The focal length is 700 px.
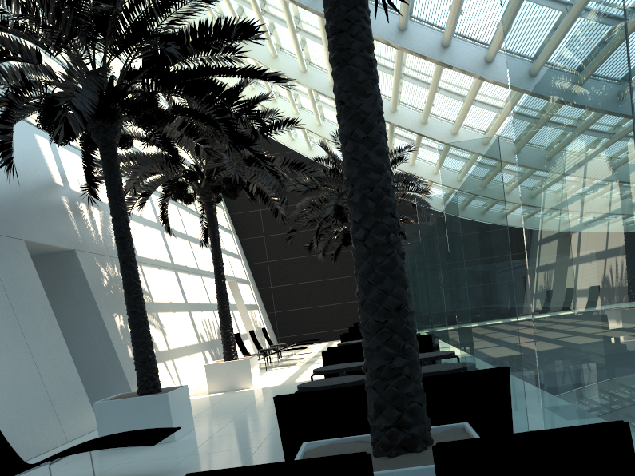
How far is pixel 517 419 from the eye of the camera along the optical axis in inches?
226

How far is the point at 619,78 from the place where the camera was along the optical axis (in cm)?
312

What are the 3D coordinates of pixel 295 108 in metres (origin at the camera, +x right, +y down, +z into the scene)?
(-0.80, -4.64, 27.35)

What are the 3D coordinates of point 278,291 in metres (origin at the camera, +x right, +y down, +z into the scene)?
(-1.91, 2.61, 34.22)

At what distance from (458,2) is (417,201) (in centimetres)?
602

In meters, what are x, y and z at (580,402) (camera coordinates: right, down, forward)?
(1.17, 0.72, 2.99)

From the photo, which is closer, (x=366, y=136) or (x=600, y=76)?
(x=600, y=76)

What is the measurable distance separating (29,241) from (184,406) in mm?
4424

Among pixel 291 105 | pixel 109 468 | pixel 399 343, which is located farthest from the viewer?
pixel 291 105

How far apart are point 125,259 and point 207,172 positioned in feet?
20.3

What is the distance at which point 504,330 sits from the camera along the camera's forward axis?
5.82 meters

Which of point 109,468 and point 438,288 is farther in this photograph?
point 438,288

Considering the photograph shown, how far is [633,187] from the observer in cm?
307

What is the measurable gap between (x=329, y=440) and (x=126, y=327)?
11.3 metres

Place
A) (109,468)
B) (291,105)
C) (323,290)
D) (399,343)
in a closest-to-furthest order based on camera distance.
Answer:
(399,343) → (109,468) → (291,105) → (323,290)

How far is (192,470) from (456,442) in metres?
4.97

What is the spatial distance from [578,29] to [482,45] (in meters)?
13.0

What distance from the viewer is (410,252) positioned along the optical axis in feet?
38.0

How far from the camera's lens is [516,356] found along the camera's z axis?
579 centimetres

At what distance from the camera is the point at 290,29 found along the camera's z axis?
1891cm

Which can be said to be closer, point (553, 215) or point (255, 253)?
point (553, 215)

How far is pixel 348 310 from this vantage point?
111ft

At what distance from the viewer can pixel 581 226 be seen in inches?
121
